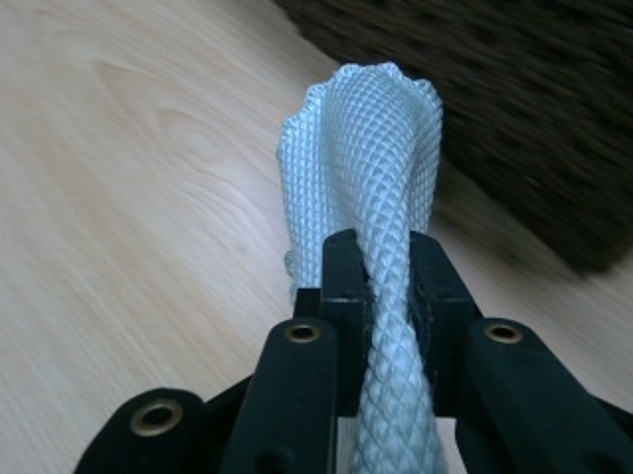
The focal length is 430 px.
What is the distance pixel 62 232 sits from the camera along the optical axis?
187mm

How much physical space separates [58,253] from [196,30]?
14.5cm

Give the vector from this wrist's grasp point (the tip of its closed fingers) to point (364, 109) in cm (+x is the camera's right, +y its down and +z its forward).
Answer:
(-0.1, -4.4, 1.3)

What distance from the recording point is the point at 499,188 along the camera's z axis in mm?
170

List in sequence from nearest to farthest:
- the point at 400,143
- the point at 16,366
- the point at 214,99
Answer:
the point at 400,143, the point at 16,366, the point at 214,99

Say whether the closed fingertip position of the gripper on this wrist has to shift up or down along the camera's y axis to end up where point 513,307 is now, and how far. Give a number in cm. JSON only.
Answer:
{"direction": "down", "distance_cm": 2.0}

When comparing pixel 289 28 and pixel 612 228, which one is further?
pixel 289 28

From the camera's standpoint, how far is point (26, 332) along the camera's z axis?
0.17 metres

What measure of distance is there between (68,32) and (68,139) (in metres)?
0.08

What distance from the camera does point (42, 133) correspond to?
0.22 meters

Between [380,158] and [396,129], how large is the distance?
1.7cm

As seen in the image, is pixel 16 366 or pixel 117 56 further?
pixel 117 56

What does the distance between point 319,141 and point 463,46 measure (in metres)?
0.06

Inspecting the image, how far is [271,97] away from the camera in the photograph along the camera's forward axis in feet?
0.71

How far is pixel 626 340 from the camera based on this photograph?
0.15m

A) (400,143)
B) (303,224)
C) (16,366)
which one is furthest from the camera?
(16,366)

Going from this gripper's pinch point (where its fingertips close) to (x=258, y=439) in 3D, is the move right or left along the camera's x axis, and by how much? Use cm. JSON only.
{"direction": "left", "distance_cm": 2.2}

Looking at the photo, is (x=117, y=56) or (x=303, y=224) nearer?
(x=303, y=224)

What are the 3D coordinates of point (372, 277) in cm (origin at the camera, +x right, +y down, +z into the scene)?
(1.2, 0.8, 8.7)

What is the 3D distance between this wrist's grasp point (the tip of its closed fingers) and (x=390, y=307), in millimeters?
30

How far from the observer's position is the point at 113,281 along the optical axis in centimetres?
17.4

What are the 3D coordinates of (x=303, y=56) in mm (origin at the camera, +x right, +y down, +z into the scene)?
(-7, -97, 229)

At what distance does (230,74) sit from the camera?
0.743 feet

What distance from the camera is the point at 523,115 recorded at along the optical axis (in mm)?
136

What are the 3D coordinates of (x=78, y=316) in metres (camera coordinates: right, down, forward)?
(-0.090, 0.031, 0.169)

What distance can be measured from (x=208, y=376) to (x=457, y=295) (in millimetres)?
109

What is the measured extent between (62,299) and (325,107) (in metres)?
0.12
